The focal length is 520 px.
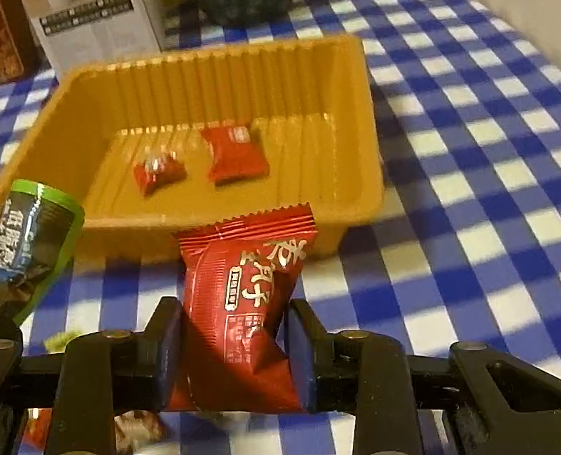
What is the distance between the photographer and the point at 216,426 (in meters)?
0.278

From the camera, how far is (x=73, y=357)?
85 millimetres

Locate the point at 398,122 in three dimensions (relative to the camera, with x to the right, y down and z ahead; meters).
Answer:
(0.102, -0.089, 0.444)

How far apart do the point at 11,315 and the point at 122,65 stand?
0.331 metres

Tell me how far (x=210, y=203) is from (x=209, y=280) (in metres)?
0.269

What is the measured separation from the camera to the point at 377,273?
34.0 centimetres

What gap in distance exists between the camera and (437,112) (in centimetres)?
44.4

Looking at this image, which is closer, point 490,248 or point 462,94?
point 490,248

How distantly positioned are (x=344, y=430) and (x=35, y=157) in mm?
304

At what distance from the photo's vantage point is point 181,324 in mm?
130

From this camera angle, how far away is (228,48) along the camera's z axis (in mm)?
442

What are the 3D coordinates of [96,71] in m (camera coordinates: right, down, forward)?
(-0.169, -0.143, 0.457)

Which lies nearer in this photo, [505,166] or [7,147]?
[505,166]

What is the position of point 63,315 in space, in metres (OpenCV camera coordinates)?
(-0.149, 0.064, 0.347)

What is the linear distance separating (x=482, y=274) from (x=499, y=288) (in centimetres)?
1.5

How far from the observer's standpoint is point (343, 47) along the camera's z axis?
42.2 centimetres

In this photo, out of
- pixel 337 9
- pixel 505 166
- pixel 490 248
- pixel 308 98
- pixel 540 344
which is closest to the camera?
pixel 540 344

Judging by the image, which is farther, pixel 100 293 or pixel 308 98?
pixel 308 98

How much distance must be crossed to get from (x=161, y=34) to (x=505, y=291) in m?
0.475

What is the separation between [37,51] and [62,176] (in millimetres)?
320

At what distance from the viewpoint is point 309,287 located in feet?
1.113

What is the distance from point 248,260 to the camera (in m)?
0.141

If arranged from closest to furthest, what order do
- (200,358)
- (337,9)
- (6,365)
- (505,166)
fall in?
(6,365) → (200,358) → (505,166) → (337,9)
